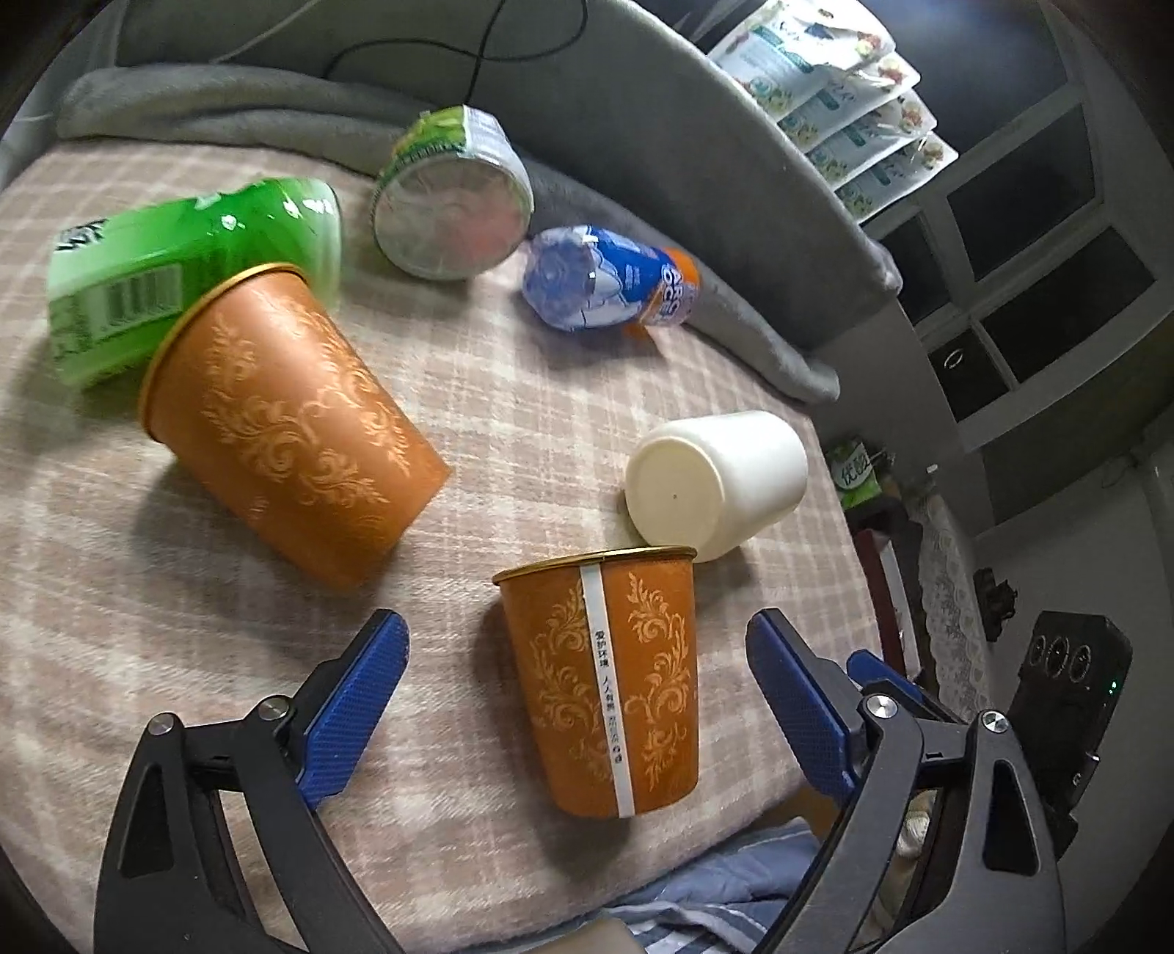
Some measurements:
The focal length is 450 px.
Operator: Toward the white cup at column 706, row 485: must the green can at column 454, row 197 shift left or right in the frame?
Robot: right
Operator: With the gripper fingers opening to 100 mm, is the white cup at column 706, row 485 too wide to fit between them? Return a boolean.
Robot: false
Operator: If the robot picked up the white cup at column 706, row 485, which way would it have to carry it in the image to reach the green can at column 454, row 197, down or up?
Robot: up
